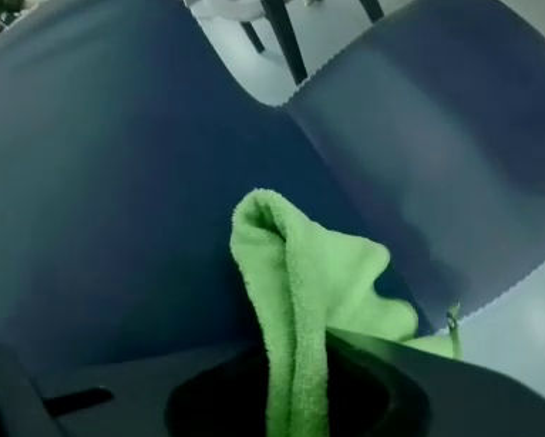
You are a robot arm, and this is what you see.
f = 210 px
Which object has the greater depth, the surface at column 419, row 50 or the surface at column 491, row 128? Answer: the surface at column 419, row 50
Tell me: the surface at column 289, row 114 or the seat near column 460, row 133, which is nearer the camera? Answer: the seat near column 460, row 133
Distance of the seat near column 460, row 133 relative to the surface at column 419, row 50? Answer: about 118 millimetres
